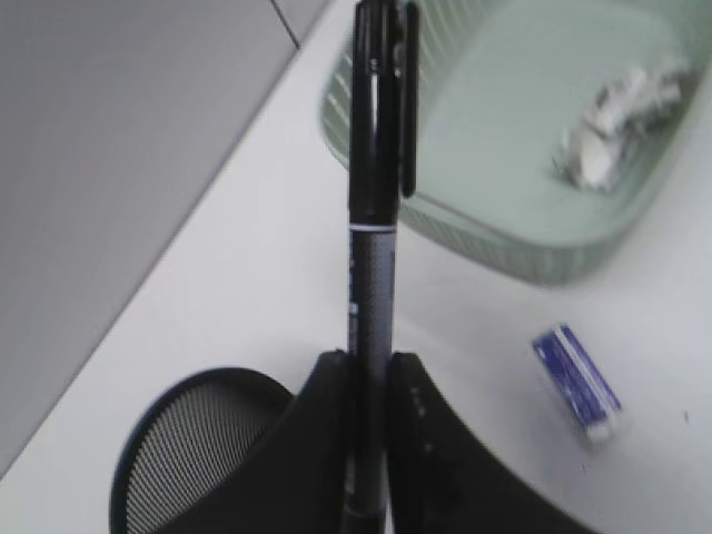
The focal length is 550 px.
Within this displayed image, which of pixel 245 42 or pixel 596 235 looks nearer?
pixel 596 235

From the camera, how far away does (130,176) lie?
0.334m

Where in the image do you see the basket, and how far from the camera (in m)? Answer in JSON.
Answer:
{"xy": [501, 167], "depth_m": 0.304}

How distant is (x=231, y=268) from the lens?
0.338 metres

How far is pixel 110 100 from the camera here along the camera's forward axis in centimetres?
30.4

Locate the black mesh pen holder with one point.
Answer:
(201, 446)

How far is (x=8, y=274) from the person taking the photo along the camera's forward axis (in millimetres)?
294

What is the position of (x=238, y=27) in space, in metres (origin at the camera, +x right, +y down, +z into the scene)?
(-0.076, -0.142, 0.357)

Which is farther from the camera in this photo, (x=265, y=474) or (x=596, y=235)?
(x=596, y=235)

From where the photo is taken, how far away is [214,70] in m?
0.355

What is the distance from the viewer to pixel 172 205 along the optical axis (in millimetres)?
368

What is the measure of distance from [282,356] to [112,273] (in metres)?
0.129

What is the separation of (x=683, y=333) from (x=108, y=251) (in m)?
0.318

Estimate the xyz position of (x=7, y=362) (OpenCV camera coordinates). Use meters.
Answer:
(-0.198, 0.066, 0.313)

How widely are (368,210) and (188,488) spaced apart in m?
0.167

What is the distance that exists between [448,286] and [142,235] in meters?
0.203

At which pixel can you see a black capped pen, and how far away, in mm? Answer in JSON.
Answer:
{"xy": [375, 200], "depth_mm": 94}

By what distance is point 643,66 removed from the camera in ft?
0.971

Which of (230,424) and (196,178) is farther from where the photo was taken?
(196,178)

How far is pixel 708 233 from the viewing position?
0.261 meters
